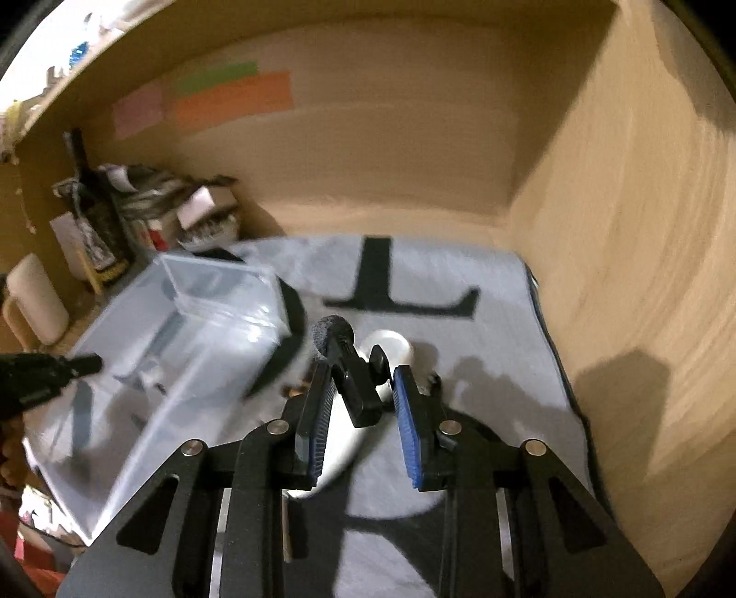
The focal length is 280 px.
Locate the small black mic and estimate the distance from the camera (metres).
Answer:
[346,368], 0.113 metres

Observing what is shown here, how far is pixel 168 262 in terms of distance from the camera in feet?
0.867

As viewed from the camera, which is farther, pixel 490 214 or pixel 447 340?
pixel 490 214

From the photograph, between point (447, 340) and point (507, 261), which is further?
point (507, 261)

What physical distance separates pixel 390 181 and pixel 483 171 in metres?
0.138

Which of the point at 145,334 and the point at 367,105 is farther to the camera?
the point at 367,105

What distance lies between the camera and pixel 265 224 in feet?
1.457

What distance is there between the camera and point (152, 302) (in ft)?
0.932

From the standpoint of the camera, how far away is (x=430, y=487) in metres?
0.065

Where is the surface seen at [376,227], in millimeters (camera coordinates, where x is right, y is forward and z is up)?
(24, 432, 121)

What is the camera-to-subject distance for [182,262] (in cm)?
25.8

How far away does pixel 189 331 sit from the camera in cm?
27.8

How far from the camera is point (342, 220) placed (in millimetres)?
430

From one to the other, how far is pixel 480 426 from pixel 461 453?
152 millimetres

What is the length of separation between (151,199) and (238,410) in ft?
1.077

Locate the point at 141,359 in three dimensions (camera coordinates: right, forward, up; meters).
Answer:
(-0.246, 0.245, -0.061)

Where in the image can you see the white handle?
(391,349)

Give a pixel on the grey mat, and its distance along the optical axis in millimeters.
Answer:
(483, 331), 268 millimeters

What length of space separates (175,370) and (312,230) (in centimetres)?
30.0

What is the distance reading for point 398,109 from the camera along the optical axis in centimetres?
30.9
